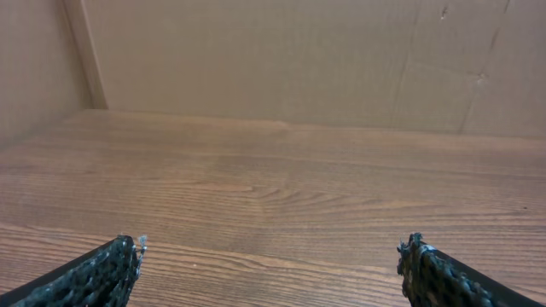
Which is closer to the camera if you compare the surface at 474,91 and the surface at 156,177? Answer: the surface at 156,177
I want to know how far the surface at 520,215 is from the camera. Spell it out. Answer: thirty-six centimetres
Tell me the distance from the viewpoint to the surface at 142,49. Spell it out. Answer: sixty centimetres
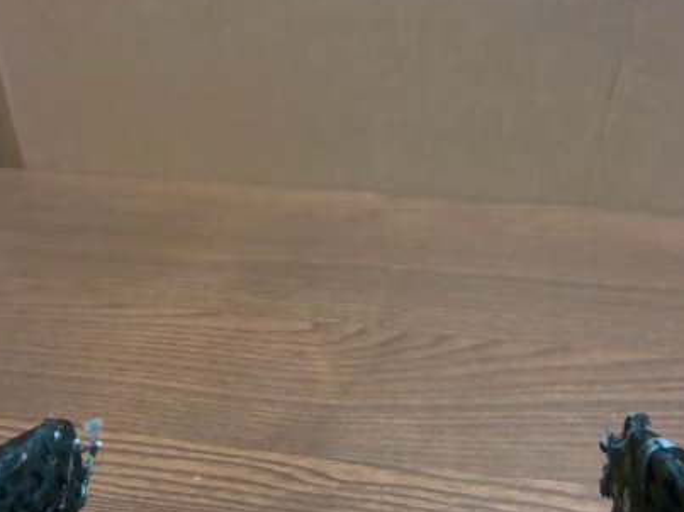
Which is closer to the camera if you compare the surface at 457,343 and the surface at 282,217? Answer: the surface at 457,343
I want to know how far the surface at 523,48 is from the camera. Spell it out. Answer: fifty-three centimetres
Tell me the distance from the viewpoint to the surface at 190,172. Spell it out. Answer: sixty-five centimetres
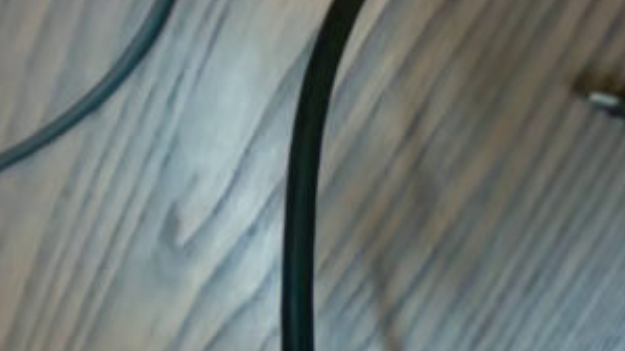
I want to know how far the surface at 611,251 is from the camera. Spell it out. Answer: seventeen centimetres
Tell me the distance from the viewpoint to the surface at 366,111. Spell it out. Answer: seventeen centimetres
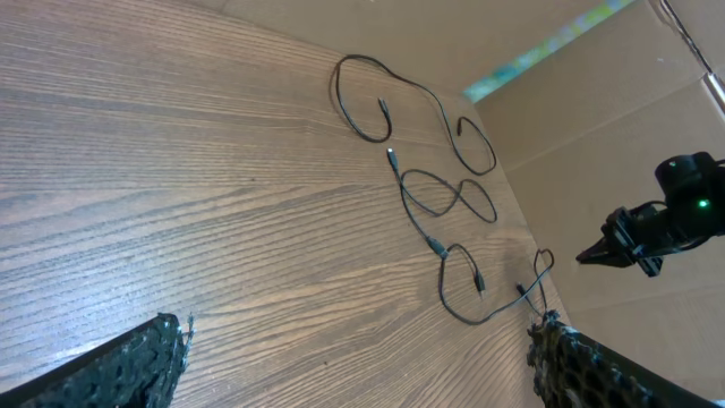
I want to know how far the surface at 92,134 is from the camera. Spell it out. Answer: thirty-two centimetres
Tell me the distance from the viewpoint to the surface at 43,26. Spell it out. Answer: thirty-three centimetres
